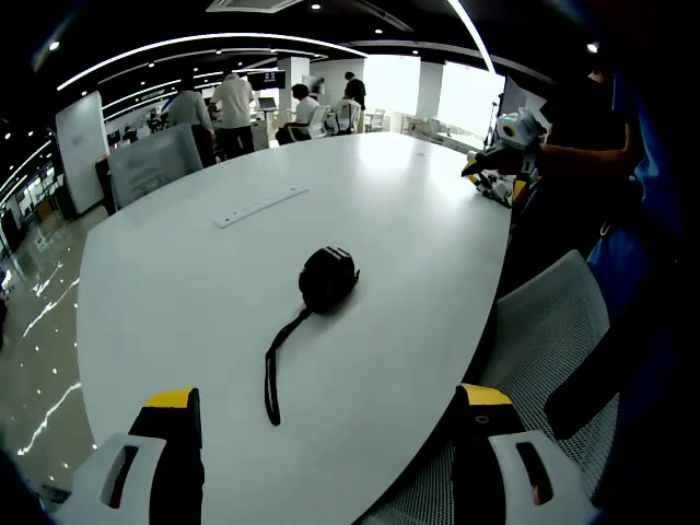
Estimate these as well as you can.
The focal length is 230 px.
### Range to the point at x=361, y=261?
16.5 in

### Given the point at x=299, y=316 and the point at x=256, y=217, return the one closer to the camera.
the point at x=299, y=316

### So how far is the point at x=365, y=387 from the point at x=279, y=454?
5.2 in

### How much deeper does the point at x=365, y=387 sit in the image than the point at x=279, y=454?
2.5 in

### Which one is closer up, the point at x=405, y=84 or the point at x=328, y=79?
the point at x=405, y=84

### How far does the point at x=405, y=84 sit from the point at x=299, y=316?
193.6 in

